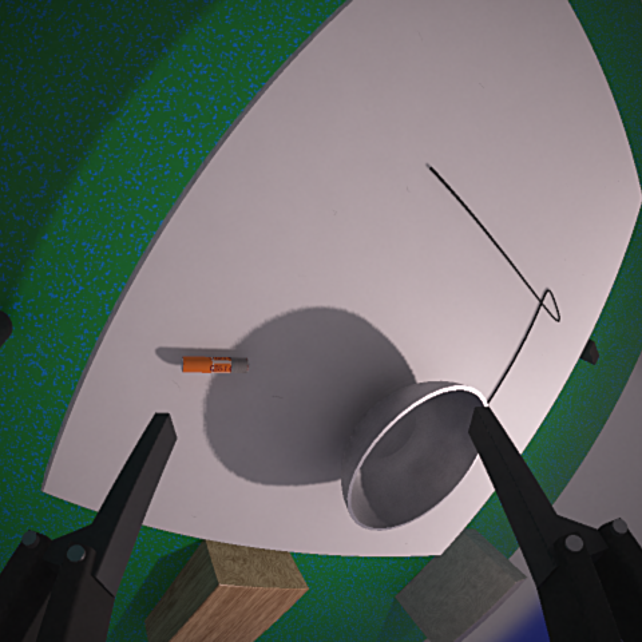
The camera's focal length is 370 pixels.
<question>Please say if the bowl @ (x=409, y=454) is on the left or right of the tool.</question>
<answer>right</answer>
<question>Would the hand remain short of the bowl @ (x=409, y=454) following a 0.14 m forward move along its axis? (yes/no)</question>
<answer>yes</answer>
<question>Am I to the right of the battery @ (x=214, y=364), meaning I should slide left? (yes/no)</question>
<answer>yes</answer>
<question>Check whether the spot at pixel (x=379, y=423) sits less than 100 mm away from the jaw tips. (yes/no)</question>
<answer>no</answer>
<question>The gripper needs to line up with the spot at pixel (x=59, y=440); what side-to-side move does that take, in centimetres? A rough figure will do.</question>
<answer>18 to the left</answer>
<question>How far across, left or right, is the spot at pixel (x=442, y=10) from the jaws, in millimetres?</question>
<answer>103 to the right</answer>
